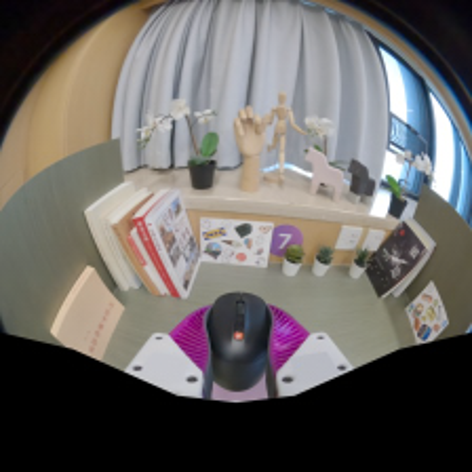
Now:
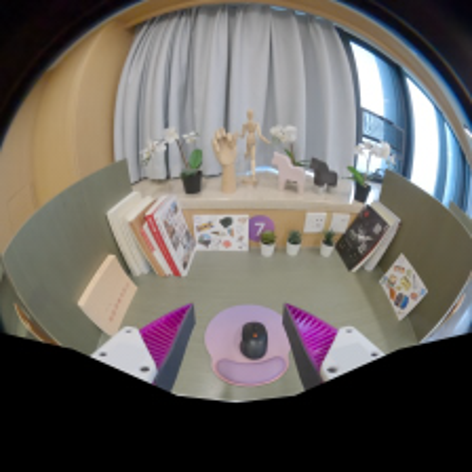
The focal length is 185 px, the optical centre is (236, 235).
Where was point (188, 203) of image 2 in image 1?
[195, 201]
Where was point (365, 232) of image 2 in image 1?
[400, 254]
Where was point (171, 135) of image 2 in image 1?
[180, 110]
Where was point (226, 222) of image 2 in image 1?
[243, 230]
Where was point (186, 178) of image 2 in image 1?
[195, 167]
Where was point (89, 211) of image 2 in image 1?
[60, 209]
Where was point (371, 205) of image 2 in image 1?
[408, 223]
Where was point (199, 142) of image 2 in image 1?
[214, 124]
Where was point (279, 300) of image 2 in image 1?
hidden
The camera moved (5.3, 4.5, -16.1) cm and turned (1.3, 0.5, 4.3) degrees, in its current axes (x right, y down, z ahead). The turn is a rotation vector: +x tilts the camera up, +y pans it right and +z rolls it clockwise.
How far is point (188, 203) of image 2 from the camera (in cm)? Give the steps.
Match in image 1: (195, 201)
Lens distortion: small
With the camera's turn undone = (195, 201) rotated by (-1.3, -0.5, -4.3) degrees = (191, 208)
Shift in y = 208 - 203 = 5 px, too small to triangulate
Estimated depth ~ 67.0 cm
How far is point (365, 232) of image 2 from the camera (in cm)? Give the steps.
Match in image 1: (400, 254)
Lens distortion: too large to triangulate
Estimated depth ~ 59.7 cm
